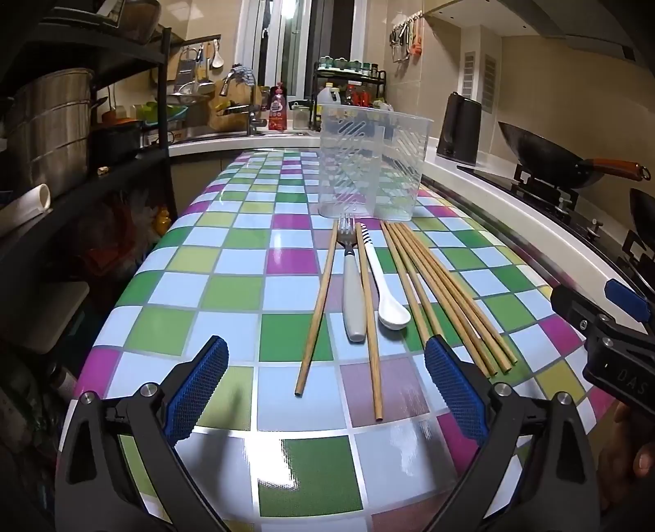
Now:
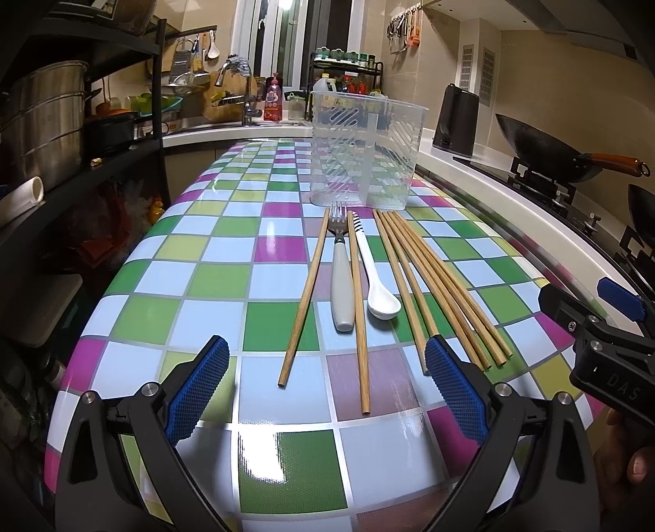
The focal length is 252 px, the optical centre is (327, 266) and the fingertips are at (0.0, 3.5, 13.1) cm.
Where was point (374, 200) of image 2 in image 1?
[381, 211]
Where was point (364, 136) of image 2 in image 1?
[371, 146]
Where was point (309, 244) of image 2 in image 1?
[319, 256]
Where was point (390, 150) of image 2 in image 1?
[396, 161]
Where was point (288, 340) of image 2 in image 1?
[303, 351]
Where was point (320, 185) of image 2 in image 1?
[328, 197]
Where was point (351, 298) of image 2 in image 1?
[363, 309]
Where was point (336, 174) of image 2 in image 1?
[345, 185]
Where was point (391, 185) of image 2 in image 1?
[397, 196]
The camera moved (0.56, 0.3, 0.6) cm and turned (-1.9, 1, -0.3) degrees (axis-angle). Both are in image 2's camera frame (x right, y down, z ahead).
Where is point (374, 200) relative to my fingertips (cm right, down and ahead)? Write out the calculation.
Match in image 1: (381, 211)
Lens distortion: small
With the camera's turn undone = (381, 211) rotated by (1.9, -1, 0.3) degrees = (377, 203)
Parallax in x = 377 - 374 = 3 px, too small to triangulate
Depth by eye ≈ 34.0 cm
Right of the camera ≈ 6.5 cm
Down from the camera ≈ -9.1 cm
Offset = (right, down, depth) - fingertips = (6.5, -9.1, 34.0) - (0.0, 3.5, 13.1) = (6.5, -12.6, 20.9) cm
Between the fingers? no
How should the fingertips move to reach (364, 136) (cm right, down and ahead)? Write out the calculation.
Match in image 1: (371, 146)
Lens distortion: too large to triangulate
Depth by eye ≈ 28.7 cm
Right of the camera ≈ 4.7 cm
Down from the camera ≈ -16.5 cm
Offset = (right, down, depth) - fingertips = (4.7, -16.5, 28.7) - (0.0, 3.5, 13.1) = (4.7, -20.0, 15.6) cm
Between the fingers? no
